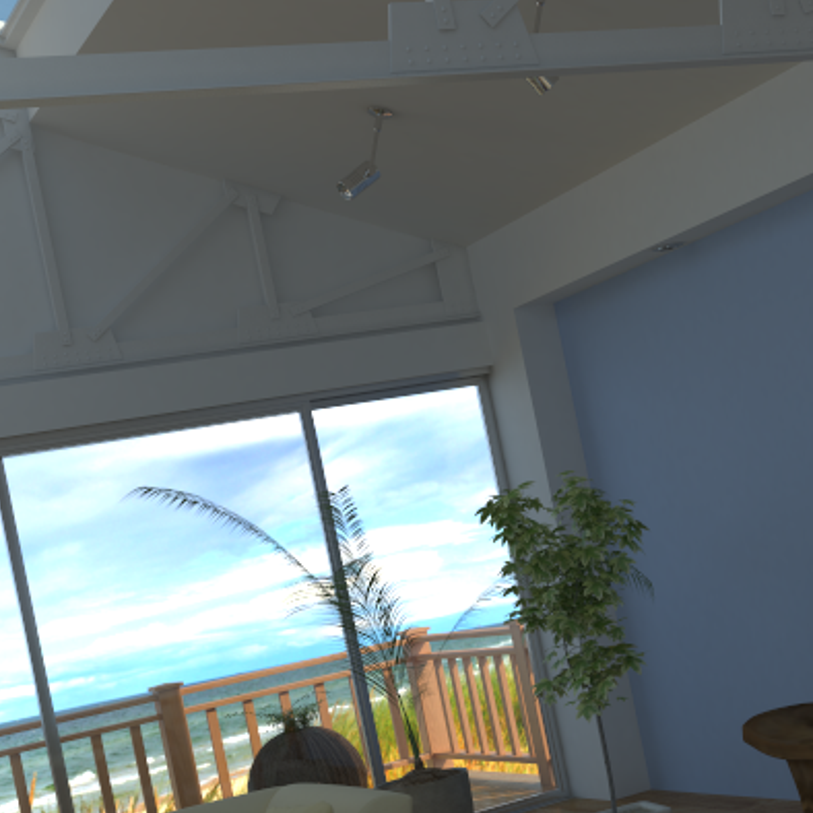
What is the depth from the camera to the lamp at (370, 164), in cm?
680.6
